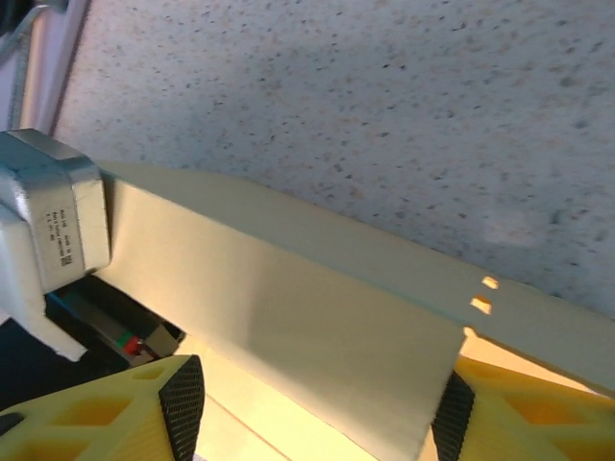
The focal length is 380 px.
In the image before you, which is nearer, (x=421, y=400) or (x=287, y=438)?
(x=421, y=400)

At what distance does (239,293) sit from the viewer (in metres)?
0.10

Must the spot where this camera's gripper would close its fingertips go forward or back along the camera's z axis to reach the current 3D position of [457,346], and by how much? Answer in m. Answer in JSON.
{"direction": "back", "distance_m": 0.018}

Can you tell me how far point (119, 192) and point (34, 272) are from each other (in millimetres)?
33

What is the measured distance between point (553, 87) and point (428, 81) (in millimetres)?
50

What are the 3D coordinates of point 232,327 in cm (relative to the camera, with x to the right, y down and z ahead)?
(-2.1, 2.6, 10.3)

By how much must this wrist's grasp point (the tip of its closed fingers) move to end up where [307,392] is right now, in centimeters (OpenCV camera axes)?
(-0.2, 0.5, 0.0)

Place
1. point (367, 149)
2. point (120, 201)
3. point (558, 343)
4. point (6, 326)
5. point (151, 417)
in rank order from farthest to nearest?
point (367, 149), point (6, 326), point (120, 201), point (558, 343), point (151, 417)

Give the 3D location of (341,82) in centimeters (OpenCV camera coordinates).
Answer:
(1.7, -7.7, 19.0)

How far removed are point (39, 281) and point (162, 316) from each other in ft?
0.12

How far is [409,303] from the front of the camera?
0.08 m

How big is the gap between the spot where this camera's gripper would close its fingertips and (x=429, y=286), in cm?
3.6

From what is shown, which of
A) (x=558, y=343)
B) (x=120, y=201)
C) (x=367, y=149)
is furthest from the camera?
(x=367, y=149)

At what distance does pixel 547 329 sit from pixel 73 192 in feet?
0.45

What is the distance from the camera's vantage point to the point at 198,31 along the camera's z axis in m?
0.23

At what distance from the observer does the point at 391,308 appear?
3.20 inches

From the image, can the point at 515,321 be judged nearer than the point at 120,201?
Yes

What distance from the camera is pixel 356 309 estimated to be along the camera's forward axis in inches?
3.34

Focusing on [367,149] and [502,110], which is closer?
[502,110]

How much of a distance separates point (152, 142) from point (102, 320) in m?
0.16

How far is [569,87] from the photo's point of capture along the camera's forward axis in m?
0.14

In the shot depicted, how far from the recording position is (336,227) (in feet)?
0.49

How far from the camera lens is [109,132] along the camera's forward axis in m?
0.28

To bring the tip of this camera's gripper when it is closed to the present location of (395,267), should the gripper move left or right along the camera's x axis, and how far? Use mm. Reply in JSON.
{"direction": "right", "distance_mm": 23}

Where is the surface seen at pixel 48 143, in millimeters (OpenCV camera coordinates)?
(-83, -29, 119)

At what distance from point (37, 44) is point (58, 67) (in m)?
0.04

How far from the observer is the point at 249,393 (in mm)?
230
